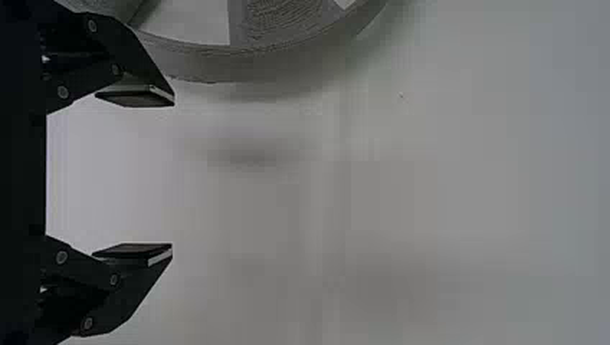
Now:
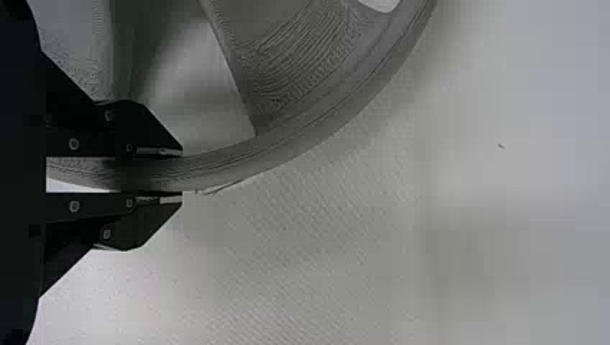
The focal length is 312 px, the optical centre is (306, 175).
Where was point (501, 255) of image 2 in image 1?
[386, 170]
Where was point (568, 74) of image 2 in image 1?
[448, 56]
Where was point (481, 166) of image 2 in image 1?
[381, 107]
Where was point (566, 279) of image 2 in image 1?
[425, 193]
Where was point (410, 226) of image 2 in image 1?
[326, 140]
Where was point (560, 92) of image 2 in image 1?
[441, 67]
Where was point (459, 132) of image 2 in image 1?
[370, 81]
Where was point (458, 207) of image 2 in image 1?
[361, 132]
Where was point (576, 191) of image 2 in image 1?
[441, 135]
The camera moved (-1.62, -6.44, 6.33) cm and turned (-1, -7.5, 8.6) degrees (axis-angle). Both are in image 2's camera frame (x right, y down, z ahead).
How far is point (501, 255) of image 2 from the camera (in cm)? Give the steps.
Match in image 1: (386, 170)
Lens distortion: small
With the camera's turn undone = (386, 170) rotated by (1, 7.5, -8.6) degrees = (429, 149)
Shift in y = 149 − 255 = -106 px
Pixels from centre = 149 − 175 = -26 px
Depth = (focal length × move down − pixels from centre × move ahead) / shift = (312 × (-6.44) − (-26) × 6.33) / (-106) = (-2009.28 − (-164.58)) / (-106) = -1844.7 / (-106) = 17.4 cm
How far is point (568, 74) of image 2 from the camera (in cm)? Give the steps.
Match in image 1: (448, 56)
Lens distortion: small
With the camera's turn undone = (448, 56) rotated by (1, 7.5, -8.6) degrees = (480, 17)
Shift in x = 480 − 568 = -88 px
Pixels from centre = 480 − 306 = 174 px
Depth = (focal length × move right − pixels from centre × move ahead) / shift = (312 × (-1.62) − 174 × 6.33) / (-88) = (-505.44 − 1101.42) / (-88) = -1606.86 / (-88) = 18.3 cm
